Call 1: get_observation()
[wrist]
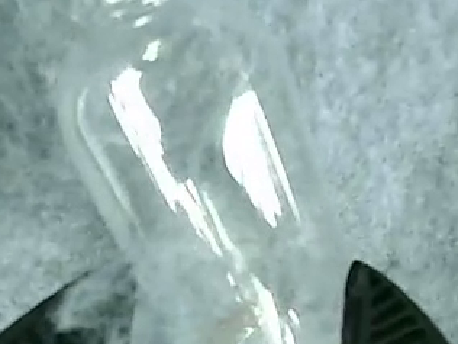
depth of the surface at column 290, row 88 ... 14.6 cm
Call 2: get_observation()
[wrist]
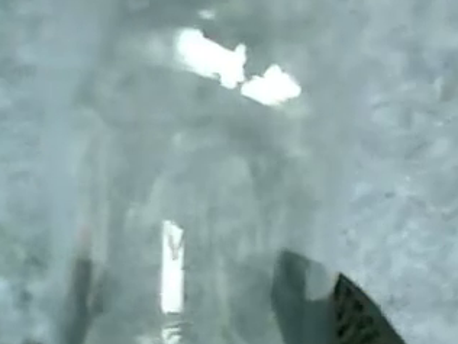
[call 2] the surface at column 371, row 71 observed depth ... 10.6 cm
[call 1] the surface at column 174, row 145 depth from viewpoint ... 13.1 cm
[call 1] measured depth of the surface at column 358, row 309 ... 11.0 cm
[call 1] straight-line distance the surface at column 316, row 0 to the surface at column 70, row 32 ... 5.5 cm
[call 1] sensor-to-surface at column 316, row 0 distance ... 14.4 cm
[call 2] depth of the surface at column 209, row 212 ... 10.8 cm
